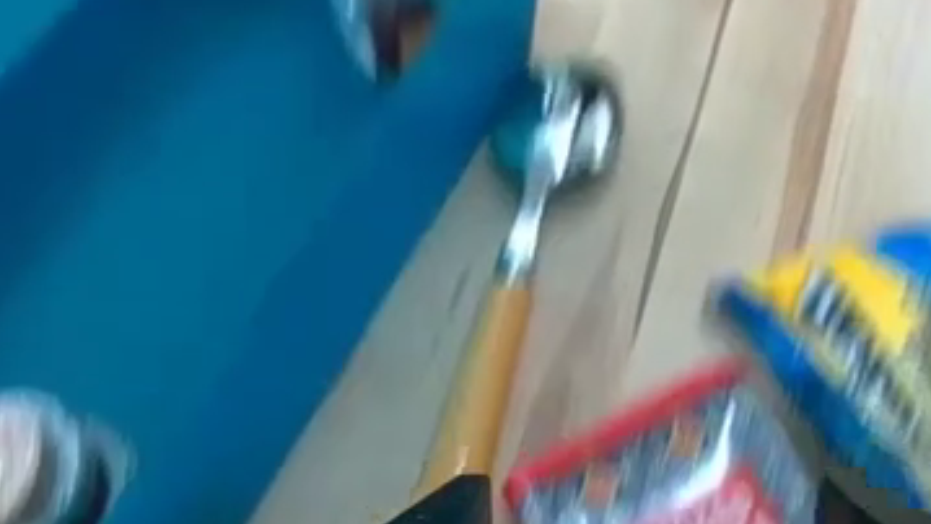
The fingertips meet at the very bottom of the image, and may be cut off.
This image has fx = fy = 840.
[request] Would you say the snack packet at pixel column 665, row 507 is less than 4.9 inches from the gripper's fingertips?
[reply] Yes.
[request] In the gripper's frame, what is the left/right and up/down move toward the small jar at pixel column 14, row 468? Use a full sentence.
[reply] The in-plane displacement from the gripper axis to the small jar at pixel column 14, row 468 amounts to 5 inches to the left and 1 inch down.
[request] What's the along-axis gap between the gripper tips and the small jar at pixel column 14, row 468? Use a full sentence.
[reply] Depth-wise, along the approach, the small jar at pixel column 14, row 468 lies in front of the fingers by 2 inches.
